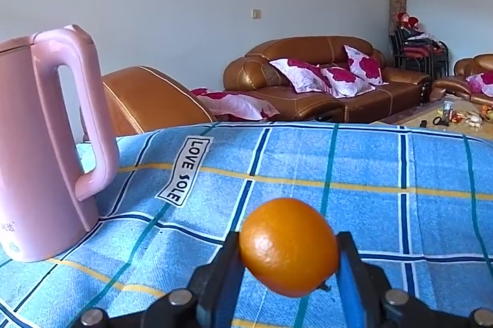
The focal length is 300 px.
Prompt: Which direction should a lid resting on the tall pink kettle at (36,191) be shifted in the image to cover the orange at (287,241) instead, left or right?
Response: right

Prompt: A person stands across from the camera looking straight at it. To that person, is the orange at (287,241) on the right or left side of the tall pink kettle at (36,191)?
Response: left

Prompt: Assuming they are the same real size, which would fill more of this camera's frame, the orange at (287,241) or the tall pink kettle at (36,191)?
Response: the orange

